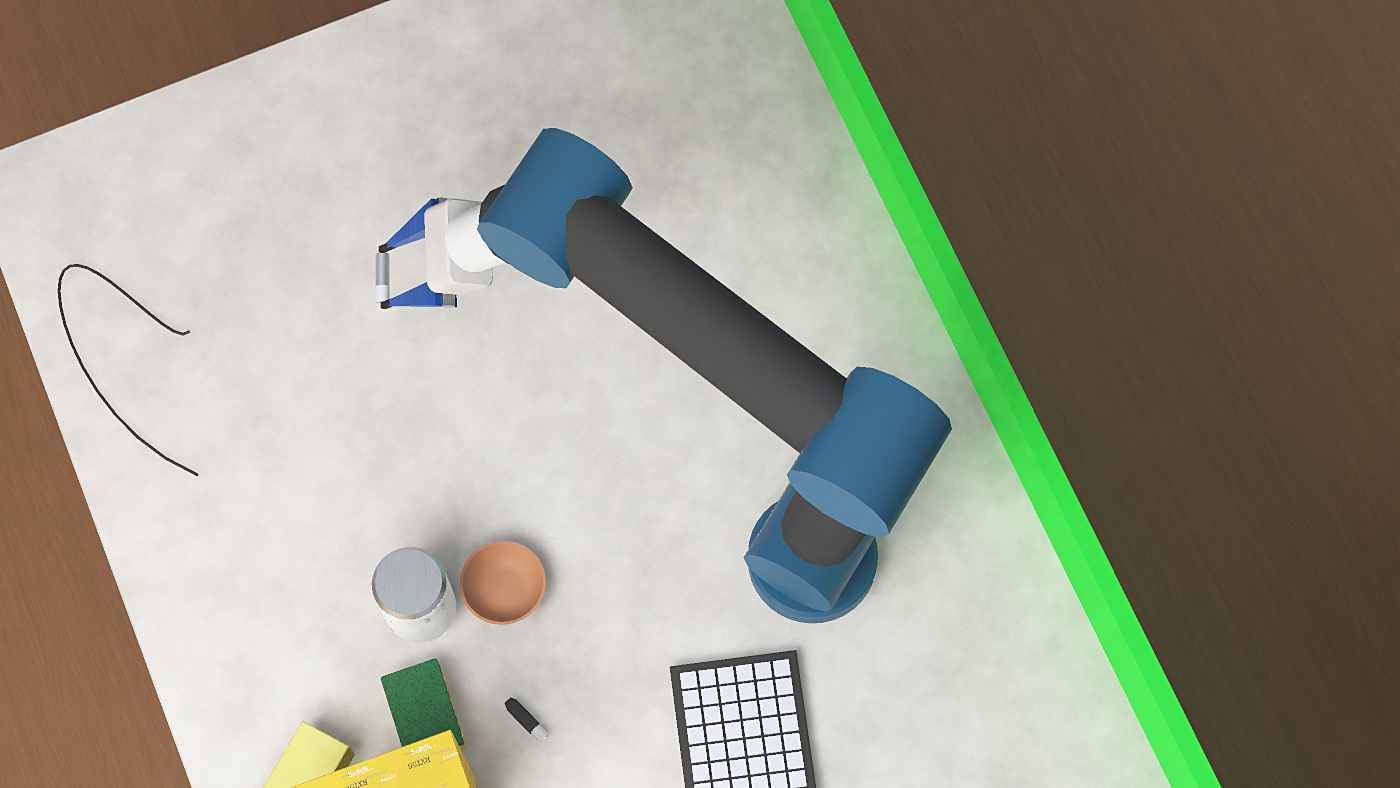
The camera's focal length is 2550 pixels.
How far is the plug at column 526, row 719 from where the picture was taken? I need it in metres. Digits only.
Answer: 2.57
Can you tell how far the surface at column 602, row 239 is from the camera? I need it in metres. Digits only.
Answer: 2.29
How far from the camera would you say the sponge at column 421, row 703 is? I need it in metres. Digits only.
Answer: 2.55
Camera distance of the battery at column 382, row 277? I need it in metres. Digits only.
Answer: 2.59
Camera-to-surface at column 161, row 672 range? I need it in metres. Digits only.
Answer: 2.60
Say the depth of the surface at column 452, row 597. I need it in metres. Digits only.
Answer: 2.58
What's the depth to the surface at column 795, row 711? I need it in metres. Digits only.
Answer: 2.57
